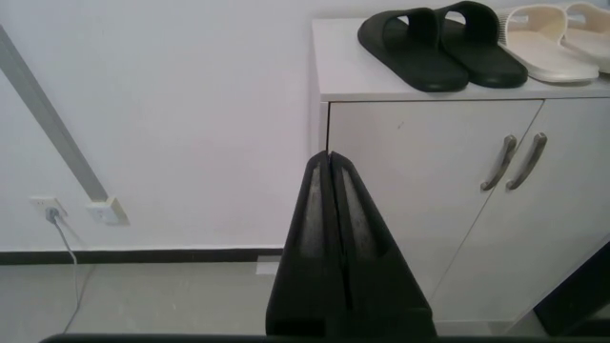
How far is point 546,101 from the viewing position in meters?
0.37

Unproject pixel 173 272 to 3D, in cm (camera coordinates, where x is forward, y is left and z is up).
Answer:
(103.0, 42.7, -32.3)

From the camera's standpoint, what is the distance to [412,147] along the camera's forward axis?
40.0cm

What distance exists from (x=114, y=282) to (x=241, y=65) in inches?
33.27

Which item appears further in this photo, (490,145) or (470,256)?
(470,256)

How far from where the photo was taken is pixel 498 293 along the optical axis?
2.318 feet

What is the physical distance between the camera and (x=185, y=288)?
99.8 centimetres

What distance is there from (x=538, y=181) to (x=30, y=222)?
49.39 inches

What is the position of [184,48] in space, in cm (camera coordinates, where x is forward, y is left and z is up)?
(59.7, 22.8, 24.6)

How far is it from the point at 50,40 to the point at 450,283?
36.72 inches

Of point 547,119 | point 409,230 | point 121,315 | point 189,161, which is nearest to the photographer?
point 547,119

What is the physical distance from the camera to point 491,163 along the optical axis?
0.43 meters

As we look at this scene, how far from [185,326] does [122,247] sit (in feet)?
1.09

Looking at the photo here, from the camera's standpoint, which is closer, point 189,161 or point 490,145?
point 490,145

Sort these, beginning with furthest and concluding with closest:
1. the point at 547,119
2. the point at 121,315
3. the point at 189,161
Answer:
the point at 121,315 → the point at 189,161 → the point at 547,119

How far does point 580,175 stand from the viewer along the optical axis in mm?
455

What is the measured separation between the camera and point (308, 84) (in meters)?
0.64

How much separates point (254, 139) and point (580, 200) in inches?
24.59

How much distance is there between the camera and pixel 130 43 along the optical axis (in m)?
0.59

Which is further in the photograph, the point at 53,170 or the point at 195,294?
the point at 195,294

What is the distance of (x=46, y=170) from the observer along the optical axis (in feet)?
2.57

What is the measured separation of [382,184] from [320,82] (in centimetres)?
17.3

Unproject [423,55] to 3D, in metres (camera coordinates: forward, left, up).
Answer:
(0.390, -0.153, 0.152)
